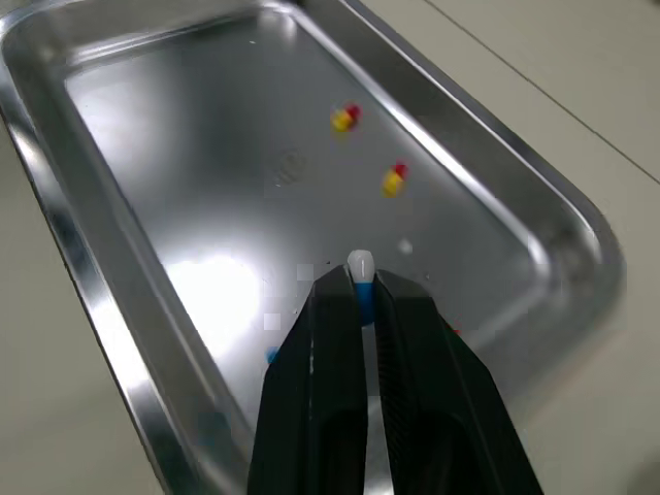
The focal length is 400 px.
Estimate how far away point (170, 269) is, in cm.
18.0
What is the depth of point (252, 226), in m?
0.196
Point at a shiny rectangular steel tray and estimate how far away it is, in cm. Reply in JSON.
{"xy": [200, 186], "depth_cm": 20.4}
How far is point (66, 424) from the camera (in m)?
0.145
